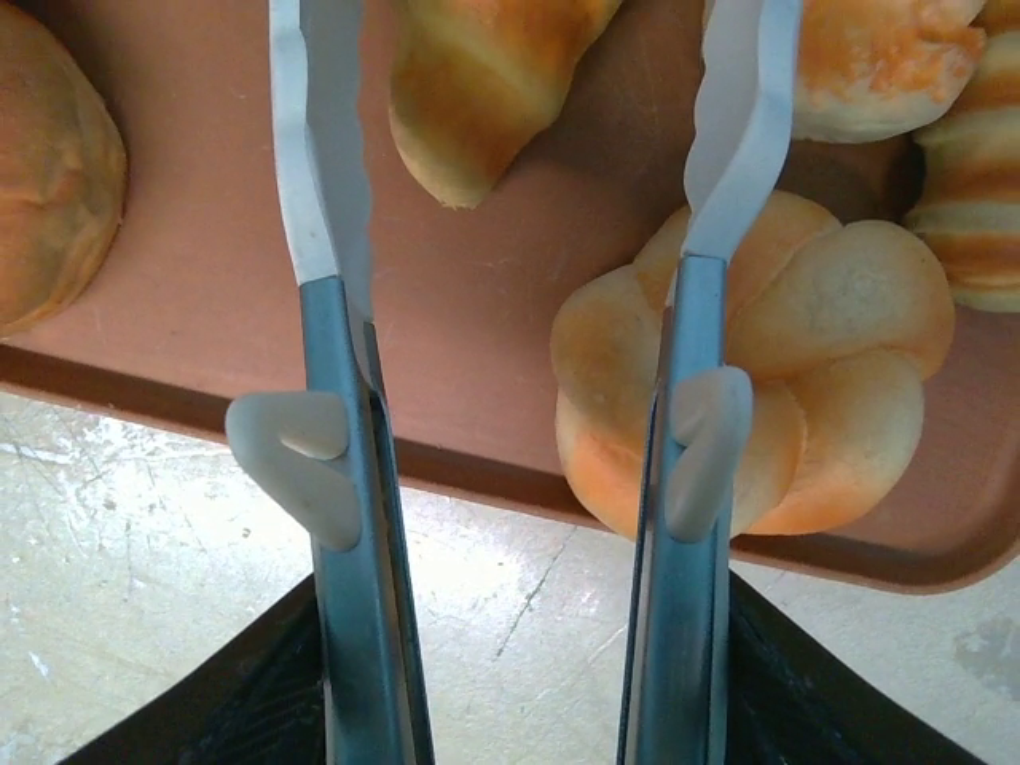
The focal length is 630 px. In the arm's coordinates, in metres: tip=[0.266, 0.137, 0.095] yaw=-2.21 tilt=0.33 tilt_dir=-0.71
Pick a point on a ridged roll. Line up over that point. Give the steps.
Ridged roll: pixel (965, 192)
Where the gripper would land: (514, 446)
Error right in the picture ≈ 0.106 m
Error up in the picture ≈ 0.067 m
Picture right, in the arm's axes = (cos(yaw), sin(yaw)) = (cos(-2.21), sin(-2.21)) = (-0.597, -0.803)
Picture up, in the arm's axes = (-sin(yaw), cos(yaw)) = (0.803, -0.597)
Move = error right × picture right + error up × picture up = 0.106 × (-0.597, -0.803) + 0.067 × (0.803, -0.597) = (-0.009, -0.125) m
Goal = tip + move = (0.266, 0.137) + (-0.009, -0.125) = (0.257, 0.012) m
Distance to move = √((-0.009)² + (-0.125)²) = 0.125 m
Lined up before the move (within 0.02 m)? 0.125 ≥ 0.02, so no
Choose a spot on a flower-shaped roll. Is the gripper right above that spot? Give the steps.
Flower-shaped roll: pixel (797, 367)
Where the gripper would land: (514, 446)
Error right in the picture ≈ 0.065 m
Error up in the picture ≈ 0.027 m
Picture right, in the arm's axes = (cos(yaw), sin(yaw)) = (cos(-2.21), sin(-2.21)) = (-0.597, -0.803)
Picture up, in the arm's axes = (-sin(yaw), cos(yaw)) = (0.803, -0.597)
Move = error right × picture right + error up × picture up = 0.065 × (-0.597, -0.803) + 0.027 × (0.803, -0.597) = (-0.017, -0.068) m
Goal = tip + move = (0.266, 0.137) + (-0.017, -0.068) = (0.249, 0.069) m
Distance to move = √((-0.017)² + (-0.068)²) = 0.070 m
Lined up (within 0.02 m)? 0.070 ≥ 0.02, so no
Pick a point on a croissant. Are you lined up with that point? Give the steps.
Croissant: pixel (480, 80)
Where the gripper would land: (514, 446)
Error right in the picture ≈ -0.007 m
Error up in the picture ≈ 0.091 m
Picture right, in the arm's axes = (cos(yaw), sin(yaw)) = (cos(-2.21), sin(-2.21)) = (-0.597, -0.803)
Picture up, in the arm's axes = (-sin(yaw), cos(yaw)) = (0.803, -0.597)
Move = error right × picture right + error up × picture up = -0.007 × (-0.597, -0.803) + 0.091 × (0.803, -0.597) = (0.077, -0.049) m
Goal = tip + move = (0.266, 0.137) + (0.077, -0.049) = (0.343, 0.088) m
Distance to move = √(0.077² + (-0.049)²) = 0.091 m
Lined up (within 0.02 m)? 0.091 ≥ 0.02, so no
